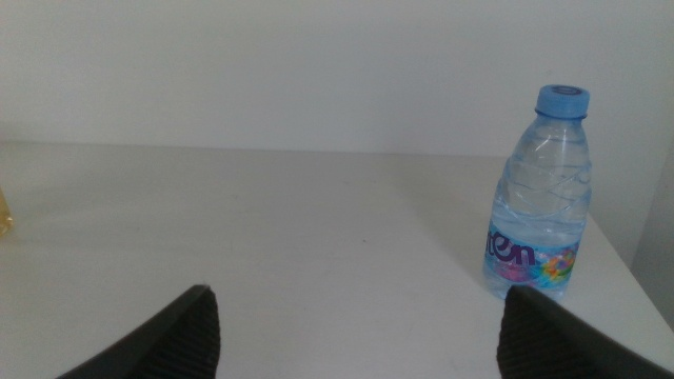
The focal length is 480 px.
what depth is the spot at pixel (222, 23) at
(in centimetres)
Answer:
58.7
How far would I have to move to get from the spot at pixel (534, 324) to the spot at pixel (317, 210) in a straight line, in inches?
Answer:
16.3
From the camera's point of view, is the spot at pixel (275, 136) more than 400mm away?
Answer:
Yep
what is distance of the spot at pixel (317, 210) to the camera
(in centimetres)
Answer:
51.0
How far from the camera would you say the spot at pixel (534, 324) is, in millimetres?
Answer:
99
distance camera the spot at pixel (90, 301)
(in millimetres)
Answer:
383
